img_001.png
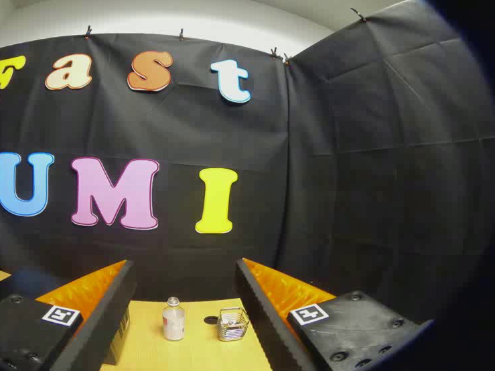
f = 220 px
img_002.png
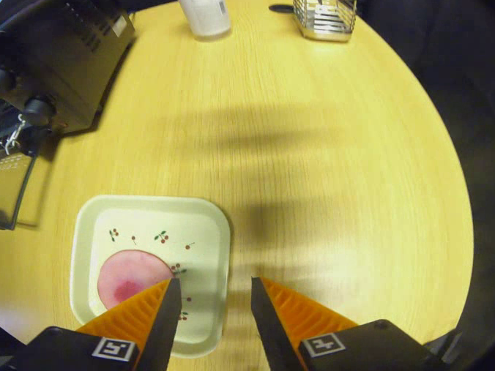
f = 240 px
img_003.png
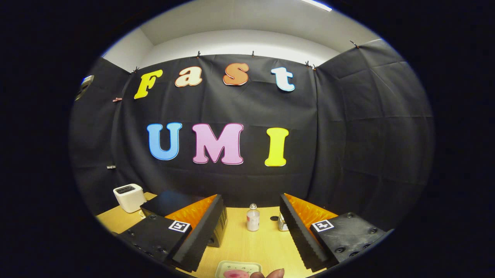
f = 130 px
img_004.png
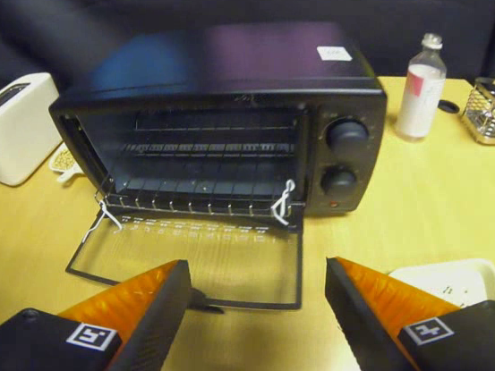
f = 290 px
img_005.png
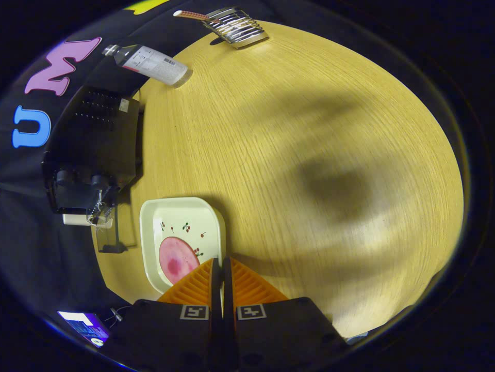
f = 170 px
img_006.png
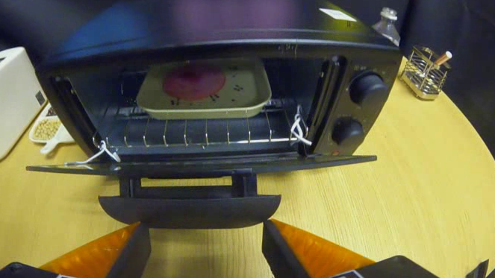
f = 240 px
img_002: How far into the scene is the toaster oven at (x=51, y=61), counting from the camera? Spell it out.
fourteen centimetres

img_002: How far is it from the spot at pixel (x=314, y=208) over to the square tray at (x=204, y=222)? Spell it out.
nine centimetres

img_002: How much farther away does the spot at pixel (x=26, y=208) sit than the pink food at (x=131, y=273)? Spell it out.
four centimetres

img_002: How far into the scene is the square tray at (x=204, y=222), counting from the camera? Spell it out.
nineteen centimetres

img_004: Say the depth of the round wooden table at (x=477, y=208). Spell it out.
thirty-one centimetres

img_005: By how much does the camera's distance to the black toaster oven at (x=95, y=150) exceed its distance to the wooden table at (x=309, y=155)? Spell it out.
four centimetres

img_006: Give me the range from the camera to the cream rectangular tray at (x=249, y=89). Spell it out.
thirty-one centimetres

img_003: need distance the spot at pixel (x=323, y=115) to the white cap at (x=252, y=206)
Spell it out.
ninety-two centimetres

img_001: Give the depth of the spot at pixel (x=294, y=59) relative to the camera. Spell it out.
one hundred one centimetres

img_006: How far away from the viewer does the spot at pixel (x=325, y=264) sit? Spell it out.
ten centimetres

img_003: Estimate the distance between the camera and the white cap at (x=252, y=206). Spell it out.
forty-seven centimetres

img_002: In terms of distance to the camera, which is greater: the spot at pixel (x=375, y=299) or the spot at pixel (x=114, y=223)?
the spot at pixel (x=114, y=223)

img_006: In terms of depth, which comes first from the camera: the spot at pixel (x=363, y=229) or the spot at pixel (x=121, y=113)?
the spot at pixel (x=363, y=229)

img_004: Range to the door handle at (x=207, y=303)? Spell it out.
twenty-eight centimetres

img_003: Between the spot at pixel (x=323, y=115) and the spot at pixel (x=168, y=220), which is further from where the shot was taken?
the spot at pixel (x=323, y=115)

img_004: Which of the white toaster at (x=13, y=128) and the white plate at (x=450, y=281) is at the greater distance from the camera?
the white toaster

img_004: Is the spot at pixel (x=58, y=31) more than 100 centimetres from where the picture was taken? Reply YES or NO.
NO

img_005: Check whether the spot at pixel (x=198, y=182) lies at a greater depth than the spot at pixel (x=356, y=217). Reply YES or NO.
YES

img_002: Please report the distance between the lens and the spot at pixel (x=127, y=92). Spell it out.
twenty-six centimetres

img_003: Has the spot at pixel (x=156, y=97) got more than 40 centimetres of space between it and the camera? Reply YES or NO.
YES

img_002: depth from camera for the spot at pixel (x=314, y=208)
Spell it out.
nineteen centimetres

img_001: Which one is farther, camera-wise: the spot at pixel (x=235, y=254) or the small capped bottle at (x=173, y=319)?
the spot at pixel (x=235, y=254)

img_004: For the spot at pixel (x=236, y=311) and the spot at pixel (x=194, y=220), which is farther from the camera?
the spot at pixel (x=194, y=220)

